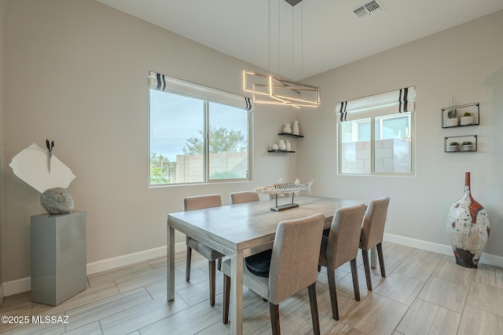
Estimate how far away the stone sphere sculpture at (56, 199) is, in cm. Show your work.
Opposite edges: (40, 202), (73, 202)
Physical size ≈ 29.5 cm
Apparent size = 73 - 40 = 33 px
Focal length ≈ 220 px
Distance = focal length · physical size / apparent size = 220 · 29.5 / 33 = 196.7 cm
